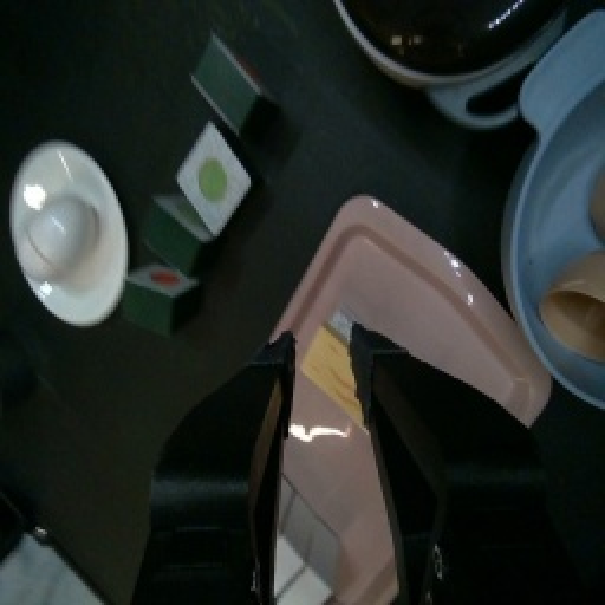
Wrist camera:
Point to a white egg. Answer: (x=67, y=225)
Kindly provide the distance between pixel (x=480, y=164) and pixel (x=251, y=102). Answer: 5.2 in
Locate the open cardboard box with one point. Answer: I can't tell, because I don't see any open cardboard box.
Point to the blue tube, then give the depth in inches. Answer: I can't spot any blue tube.
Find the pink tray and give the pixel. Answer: (x=438, y=296)
